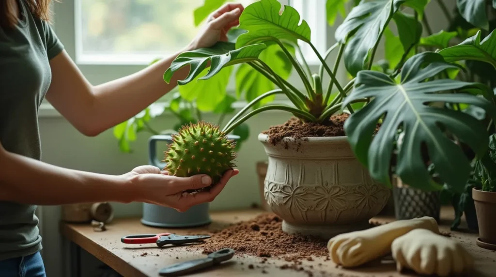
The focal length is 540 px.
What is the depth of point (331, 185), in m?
1.18
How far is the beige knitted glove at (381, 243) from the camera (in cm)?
98.4
